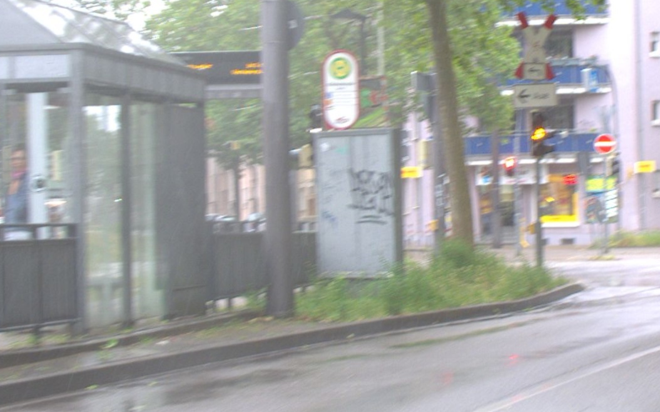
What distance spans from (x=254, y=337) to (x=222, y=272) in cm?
183

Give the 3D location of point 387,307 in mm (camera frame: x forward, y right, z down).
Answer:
(24990, 667, 1179)

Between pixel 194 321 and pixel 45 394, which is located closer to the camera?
pixel 45 394

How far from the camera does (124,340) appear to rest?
1870 cm

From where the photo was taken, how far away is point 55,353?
17317 millimetres

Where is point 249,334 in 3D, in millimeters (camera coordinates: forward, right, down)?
(21294, -795, 1270)

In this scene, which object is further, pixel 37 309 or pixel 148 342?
pixel 148 342

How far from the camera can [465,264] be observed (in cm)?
3247

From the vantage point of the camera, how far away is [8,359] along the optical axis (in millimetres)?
16485

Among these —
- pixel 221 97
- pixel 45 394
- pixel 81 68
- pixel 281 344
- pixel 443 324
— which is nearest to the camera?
pixel 45 394

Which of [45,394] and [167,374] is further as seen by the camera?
[167,374]

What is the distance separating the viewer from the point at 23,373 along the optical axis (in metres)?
15.8

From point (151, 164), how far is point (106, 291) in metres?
1.70

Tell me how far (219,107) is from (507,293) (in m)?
10.1

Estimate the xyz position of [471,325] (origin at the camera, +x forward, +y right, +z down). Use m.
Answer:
(26.58, 1.75, 1.47)

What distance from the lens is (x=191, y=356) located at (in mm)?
18853

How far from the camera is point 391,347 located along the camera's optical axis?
2142 centimetres

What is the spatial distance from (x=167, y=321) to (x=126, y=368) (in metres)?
3.04

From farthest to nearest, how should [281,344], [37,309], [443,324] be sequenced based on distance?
[443,324]
[281,344]
[37,309]

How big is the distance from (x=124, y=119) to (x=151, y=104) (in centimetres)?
353

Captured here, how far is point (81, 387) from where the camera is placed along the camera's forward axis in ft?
54.3

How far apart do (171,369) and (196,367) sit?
59cm

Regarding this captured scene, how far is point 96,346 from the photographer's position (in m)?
18.1
